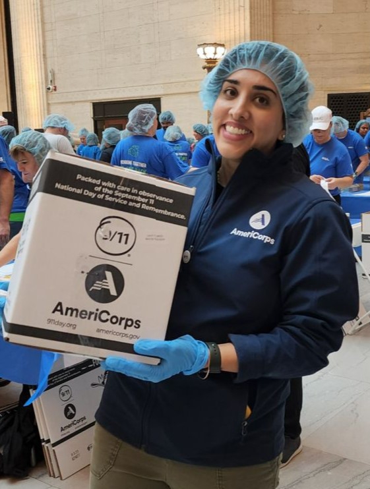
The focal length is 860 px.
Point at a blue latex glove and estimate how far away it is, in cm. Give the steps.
Location: (169, 356)
Endpoints: (103, 368), (208, 352)
Size in pixels = sqrt((208 - 103)^2 + (368 - 352)^2) = 106 px
Physical size: about 19.9 cm
Distance = focal length * physical size / size in pixels = 860 * 19.9 / 106 = 161.5 cm
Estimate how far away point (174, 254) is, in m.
1.648
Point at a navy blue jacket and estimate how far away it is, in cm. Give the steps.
Location: (252, 307)
Endpoints: (183, 460), (291, 149)
Size in pixels = sqrt((291 - 183)^2 + (460 - 149)^2) = 329 px
Physical size: about 65.1 cm
Distance = focal length * physical size / size in pixels = 860 * 65.1 / 329 = 170.2 cm
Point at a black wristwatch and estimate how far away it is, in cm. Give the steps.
Location: (214, 358)
Endpoints: (212, 341), (215, 373)
Size in pixels = sqrt((215 - 212)^2 + (373 - 341)^2) = 32 px
Physical size: about 6.1 cm
Distance = focal length * physical size / size in pixels = 860 * 6.1 / 32 = 163.9 cm
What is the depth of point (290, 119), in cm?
182.2
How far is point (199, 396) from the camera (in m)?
1.714
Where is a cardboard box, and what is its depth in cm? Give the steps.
Location: (70, 416)
Endpoints: (58, 476), (80, 362)
Size in pixels = sqrt((80 - 58)^2 + (476 - 362)^2) = 116 px
Physical size: about 42.4 cm
Distance = focal length * physical size / size in pixels = 860 * 42.4 / 116 = 314.3 cm
